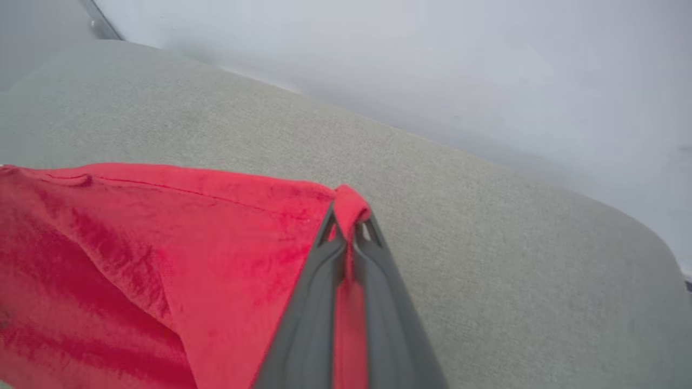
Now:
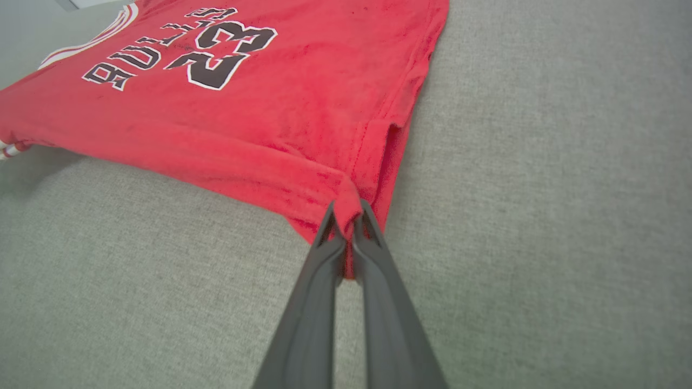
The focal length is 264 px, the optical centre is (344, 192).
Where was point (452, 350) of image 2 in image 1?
out of view
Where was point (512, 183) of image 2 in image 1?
[449, 373]
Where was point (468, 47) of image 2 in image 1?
[445, 250]
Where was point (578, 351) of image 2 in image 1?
out of view
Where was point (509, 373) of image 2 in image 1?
out of view
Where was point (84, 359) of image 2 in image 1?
out of view
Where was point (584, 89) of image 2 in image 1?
[506, 308]
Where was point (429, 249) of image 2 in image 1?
out of view
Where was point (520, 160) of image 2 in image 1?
[457, 357]
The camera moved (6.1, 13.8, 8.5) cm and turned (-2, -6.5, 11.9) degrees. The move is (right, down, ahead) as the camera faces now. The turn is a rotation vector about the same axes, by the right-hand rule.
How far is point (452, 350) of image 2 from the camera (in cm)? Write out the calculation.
Same point in image 1: out of view, so can't triangulate
Depth by eye ~ 11.9 cm
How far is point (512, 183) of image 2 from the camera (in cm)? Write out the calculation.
Same point in image 1: (449, 373)
Lens distortion: small
Without the rotation = (449, 373) rotated by (2, 6.5, -11.9) degrees = (519, 341)
Shift in y = 341 - 183 = 158 px
Pixels from centre = 341 - 192 = 149 px
Depth = (focal length * move down - pixels from centre * move ahead) / shift = (264 * 13.8 - 149 * 8.5) / 158 = (3643.2 - 1266.5) / 158 = 2376.7 / 158 = 15.0 cm
